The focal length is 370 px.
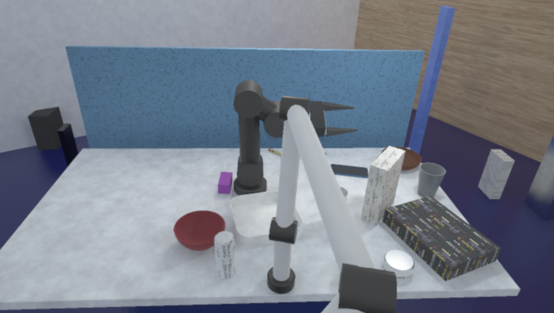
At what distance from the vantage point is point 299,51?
1.579 meters

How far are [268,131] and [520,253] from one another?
2141mm

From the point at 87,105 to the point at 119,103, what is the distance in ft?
0.465

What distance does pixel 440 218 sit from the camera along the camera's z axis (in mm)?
1216

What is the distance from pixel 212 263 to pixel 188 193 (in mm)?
372

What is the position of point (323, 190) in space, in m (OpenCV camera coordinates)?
(0.073, 0.053, 0.591)

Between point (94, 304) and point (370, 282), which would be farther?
point (94, 304)

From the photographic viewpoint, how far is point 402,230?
118.9 centimetres

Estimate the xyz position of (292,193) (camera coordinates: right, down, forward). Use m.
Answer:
(0.037, 0.087, 0.890)

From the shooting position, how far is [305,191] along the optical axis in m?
1.417

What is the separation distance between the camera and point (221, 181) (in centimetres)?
138.3

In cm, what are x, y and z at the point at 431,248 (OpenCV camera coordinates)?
(45.0, 26.9, 109.5)

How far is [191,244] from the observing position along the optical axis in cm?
106.7

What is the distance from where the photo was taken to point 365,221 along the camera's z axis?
4.179ft

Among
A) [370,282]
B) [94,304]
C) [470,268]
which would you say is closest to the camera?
[370,282]

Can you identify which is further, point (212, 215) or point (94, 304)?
point (212, 215)

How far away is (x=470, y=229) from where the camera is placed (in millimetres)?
1174

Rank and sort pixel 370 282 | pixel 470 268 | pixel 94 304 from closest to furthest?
1. pixel 370 282
2. pixel 94 304
3. pixel 470 268

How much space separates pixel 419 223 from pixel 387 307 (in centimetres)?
83.0

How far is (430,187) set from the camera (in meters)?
1.371

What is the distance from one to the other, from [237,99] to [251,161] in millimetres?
243

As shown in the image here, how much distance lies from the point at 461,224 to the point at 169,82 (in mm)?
1257
